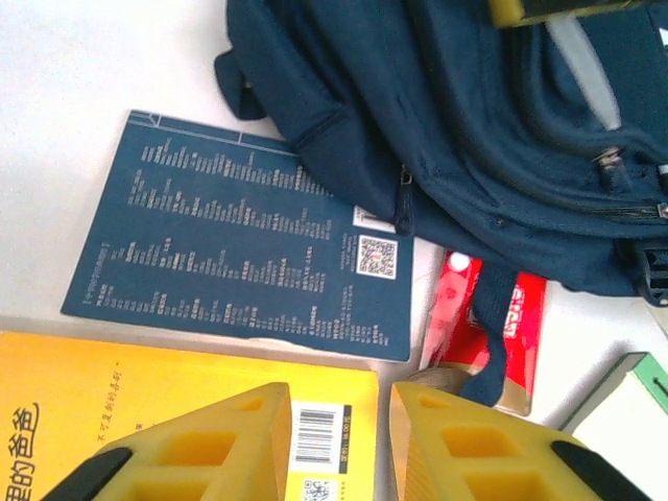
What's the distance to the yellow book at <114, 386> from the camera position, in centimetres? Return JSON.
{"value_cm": 19.9}
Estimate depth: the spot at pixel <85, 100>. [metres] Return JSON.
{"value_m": 0.247}
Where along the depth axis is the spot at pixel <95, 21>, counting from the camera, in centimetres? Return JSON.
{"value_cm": 26.3}
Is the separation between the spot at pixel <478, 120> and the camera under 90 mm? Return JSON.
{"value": false}
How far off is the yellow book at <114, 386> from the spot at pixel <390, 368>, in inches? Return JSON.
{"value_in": 5.7}
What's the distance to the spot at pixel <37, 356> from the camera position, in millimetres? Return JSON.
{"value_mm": 195}
